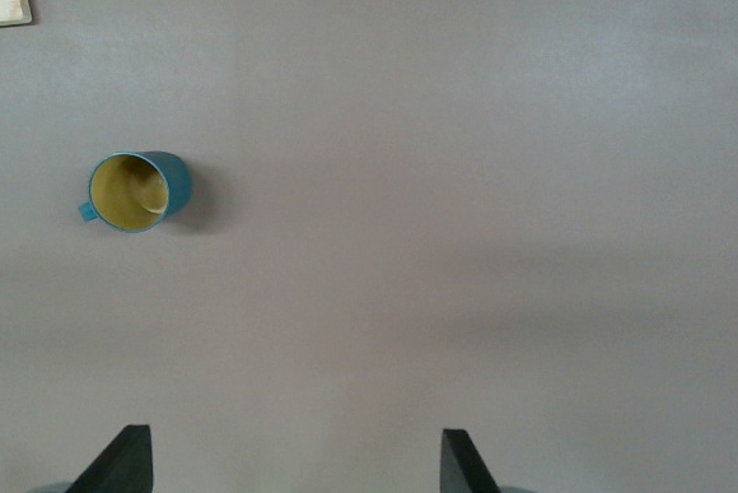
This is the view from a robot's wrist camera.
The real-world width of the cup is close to 0.109m.
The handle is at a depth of 0.521m.
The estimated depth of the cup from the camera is 0.584m.
